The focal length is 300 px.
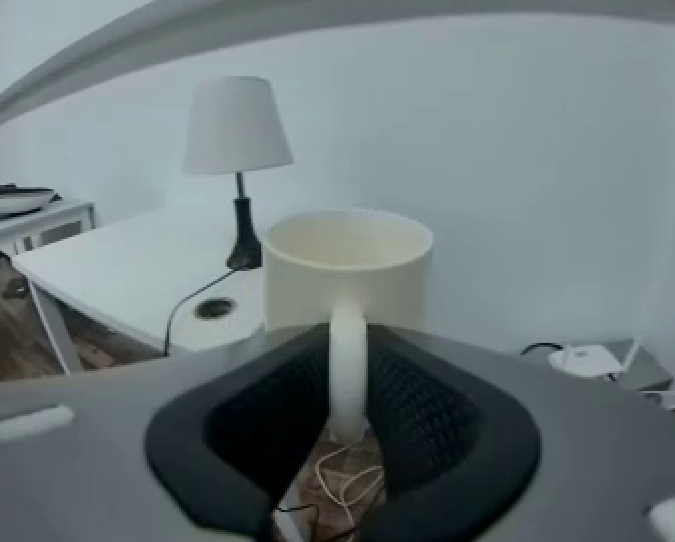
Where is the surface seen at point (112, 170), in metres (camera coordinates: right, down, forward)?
(-1.013, -0.382, 1.113)

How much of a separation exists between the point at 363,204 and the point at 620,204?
2.285ft

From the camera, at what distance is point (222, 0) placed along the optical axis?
2.084 ft

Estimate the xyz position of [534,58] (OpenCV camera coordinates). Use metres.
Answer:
(0.469, -0.464, 0.494)

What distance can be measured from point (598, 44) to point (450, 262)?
68.3 cm

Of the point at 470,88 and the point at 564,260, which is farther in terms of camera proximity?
the point at 564,260

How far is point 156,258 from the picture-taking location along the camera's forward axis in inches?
25.30

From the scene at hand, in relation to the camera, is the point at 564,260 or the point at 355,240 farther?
the point at 564,260

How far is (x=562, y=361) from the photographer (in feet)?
2.27

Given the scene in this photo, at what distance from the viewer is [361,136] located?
71.0 cm

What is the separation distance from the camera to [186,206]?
1.03 meters

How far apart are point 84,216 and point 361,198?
1401 mm

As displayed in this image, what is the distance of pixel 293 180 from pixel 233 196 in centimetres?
24.6

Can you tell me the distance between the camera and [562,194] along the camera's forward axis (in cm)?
62.6

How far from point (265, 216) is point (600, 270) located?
3.236 ft

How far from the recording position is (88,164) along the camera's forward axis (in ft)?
3.81

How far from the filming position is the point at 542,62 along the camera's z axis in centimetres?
49.2

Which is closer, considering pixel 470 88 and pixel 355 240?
pixel 355 240

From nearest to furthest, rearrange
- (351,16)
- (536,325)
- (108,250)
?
1. (351,16)
2. (108,250)
3. (536,325)

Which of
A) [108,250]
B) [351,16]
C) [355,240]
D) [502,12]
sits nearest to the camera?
[355,240]

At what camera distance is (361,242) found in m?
0.15

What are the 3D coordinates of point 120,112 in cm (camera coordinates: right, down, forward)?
(-92.8, -59.4, 97.8)

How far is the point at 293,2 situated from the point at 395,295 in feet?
2.88
